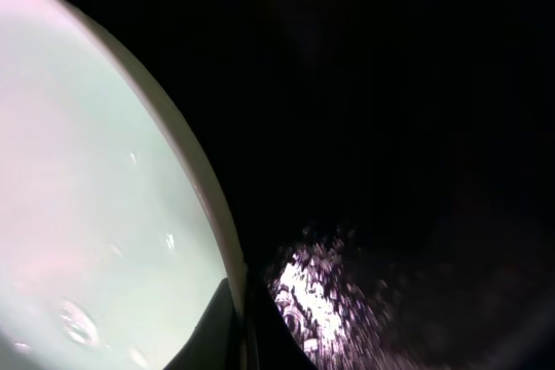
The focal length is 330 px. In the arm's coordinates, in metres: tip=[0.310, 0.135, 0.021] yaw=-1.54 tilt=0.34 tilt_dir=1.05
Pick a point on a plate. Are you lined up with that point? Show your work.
Plate: pixel (45, 185)
Where the gripper would land: (262, 256)
Gap right in the image ~ -0.088 m
Gap up in the image ~ 0.023 m
Image right, in the arm's axes = (cos(yaw), sin(yaw)) = (cos(-1.54), sin(-1.54)) = (0.031, -1.000)
Image up, in the arm's axes = (-sin(yaw), cos(yaw)) = (1.000, 0.031)
Move = gap right * image right + gap up * image up = -0.088 * (0.031, -1.000) + 0.023 * (1.000, 0.031) = (0.020, 0.089) m
Target = tip + move = (0.310, 0.135) + (0.020, 0.089) = (0.330, 0.224) m
Length of the move = sqrt(0.020**2 + 0.089**2) = 0.091 m
Lined up (within 0.02 m)? 0.091 >= 0.02, so no
